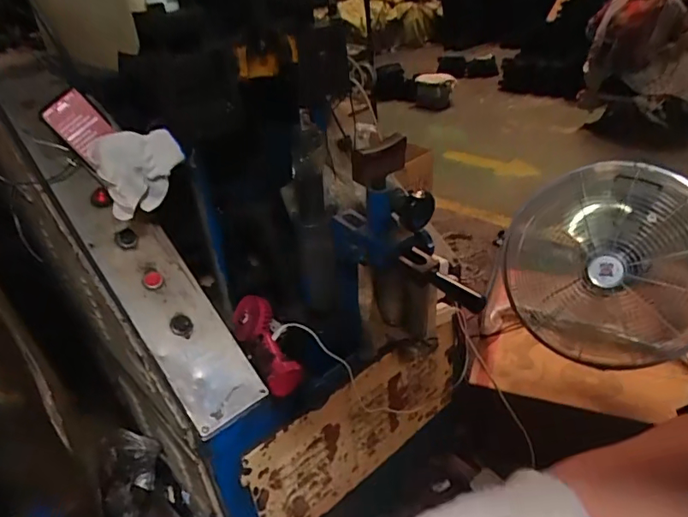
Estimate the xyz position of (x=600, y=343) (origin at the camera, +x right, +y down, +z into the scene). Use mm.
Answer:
(786, 261, 1562)

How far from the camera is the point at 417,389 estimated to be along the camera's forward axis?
3.854 ft

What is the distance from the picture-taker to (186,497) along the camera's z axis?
99.8cm

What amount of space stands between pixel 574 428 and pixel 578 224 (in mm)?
530

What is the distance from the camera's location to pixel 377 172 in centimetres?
69.8

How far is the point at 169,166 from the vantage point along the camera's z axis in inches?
29.68

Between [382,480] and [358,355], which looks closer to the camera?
[358,355]

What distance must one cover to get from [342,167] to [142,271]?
44.3 cm

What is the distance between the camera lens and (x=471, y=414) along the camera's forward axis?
4.487 ft

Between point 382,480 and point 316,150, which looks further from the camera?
point 382,480

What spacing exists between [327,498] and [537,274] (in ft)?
2.915

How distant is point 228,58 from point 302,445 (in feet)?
2.199

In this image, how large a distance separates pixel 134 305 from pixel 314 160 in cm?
37.9

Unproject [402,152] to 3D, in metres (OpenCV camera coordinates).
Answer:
(0.083, -0.149, 0.717)

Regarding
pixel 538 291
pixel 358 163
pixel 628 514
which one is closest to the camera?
pixel 628 514

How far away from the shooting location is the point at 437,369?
3.966ft

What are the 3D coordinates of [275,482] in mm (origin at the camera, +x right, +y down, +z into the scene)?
(-125, 405, 921)

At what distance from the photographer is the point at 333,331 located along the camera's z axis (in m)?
0.967

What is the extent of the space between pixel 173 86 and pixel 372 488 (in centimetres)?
103.1

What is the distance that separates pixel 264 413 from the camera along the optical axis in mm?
856

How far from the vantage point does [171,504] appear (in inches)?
38.93

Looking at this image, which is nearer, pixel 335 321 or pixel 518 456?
pixel 335 321

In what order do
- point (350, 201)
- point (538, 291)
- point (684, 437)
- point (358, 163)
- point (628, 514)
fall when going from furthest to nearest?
1. point (538, 291)
2. point (350, 201)
3. point (358, 163)
4. point (684, 437)
5. point (628, 514)
